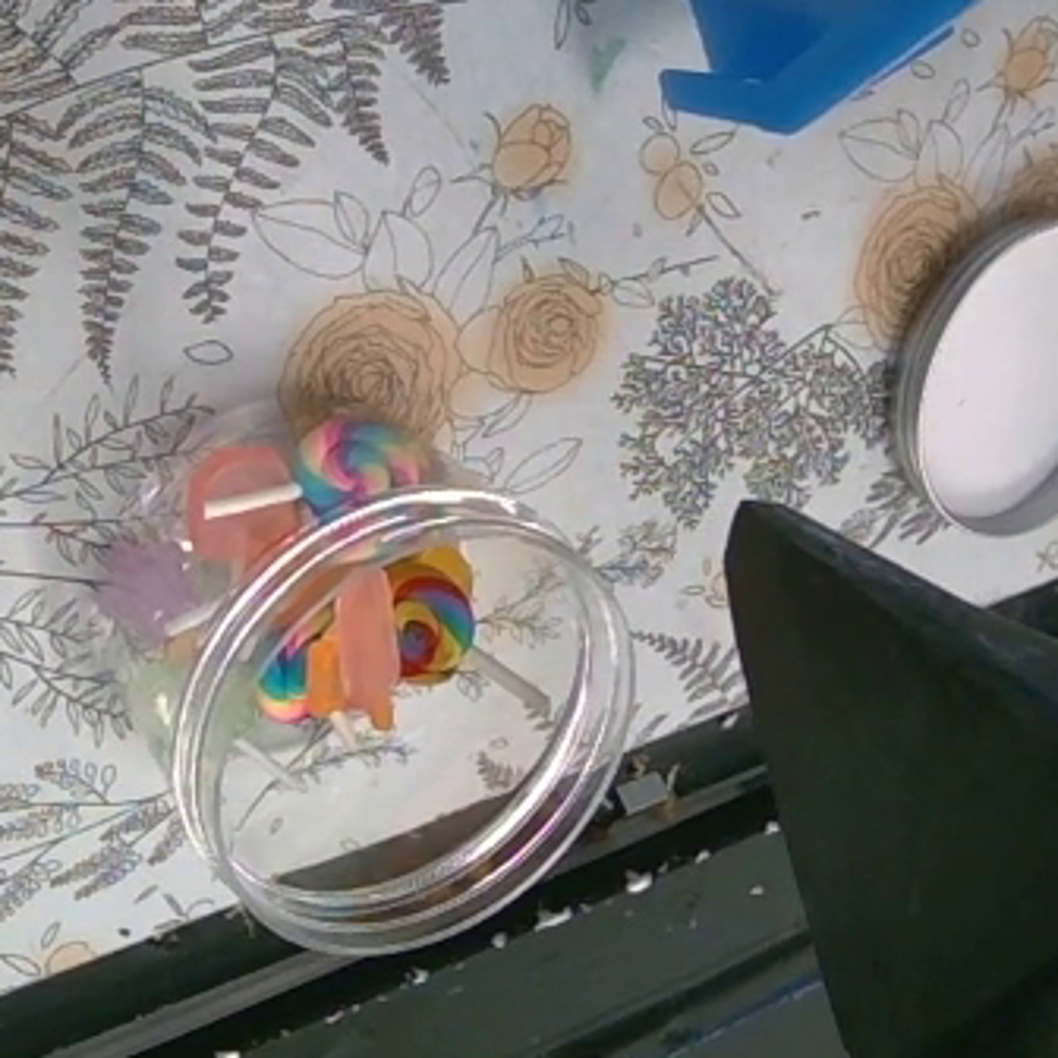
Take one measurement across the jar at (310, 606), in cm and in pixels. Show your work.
True span ~ 10.3 cm
Endpoints: (180, 452), (537, 876)
Span in the image = sqrt((537 - 180)**2 + (876 - 452)**2) = 554 px
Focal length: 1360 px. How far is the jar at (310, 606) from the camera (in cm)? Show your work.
Depth = focal length * true span / span in the image = 1360 * 10.3 / 554 = 25.3 cm
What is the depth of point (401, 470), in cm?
26.5
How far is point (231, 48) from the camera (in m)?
0.243
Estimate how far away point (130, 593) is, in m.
0.260
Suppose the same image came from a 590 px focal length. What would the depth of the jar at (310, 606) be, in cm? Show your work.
Depth = focal length * true span / span in the image = 590 * 10.3 / 554 = 11.0 cm
